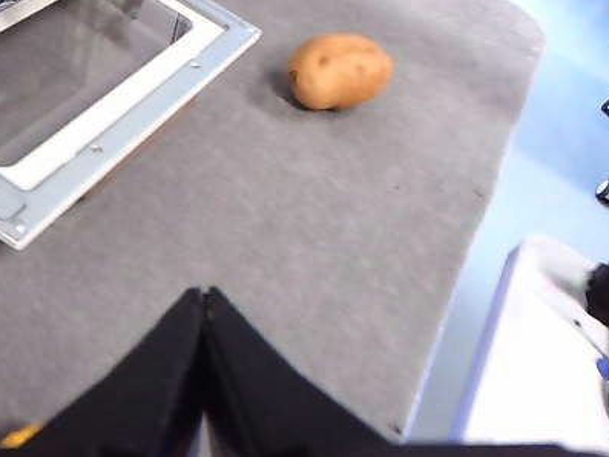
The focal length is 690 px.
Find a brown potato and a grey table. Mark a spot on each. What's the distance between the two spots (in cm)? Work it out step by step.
Brown potato: at (339, 71), depth ≈ 55.8 cm
Grey table: at (313, 216), depth ≈ 51.0 cm
Offset across the image ≈ 11.7 cm
Depth offset = 55.8 - 51.0 = 4.8 cm
Straight-line distance = √(offset across the image² + depth offset²) = √(11.7² + 4.8²) = 12.6 cm
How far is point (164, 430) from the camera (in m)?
0.085
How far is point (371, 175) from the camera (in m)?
0.559
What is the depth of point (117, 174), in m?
0.480
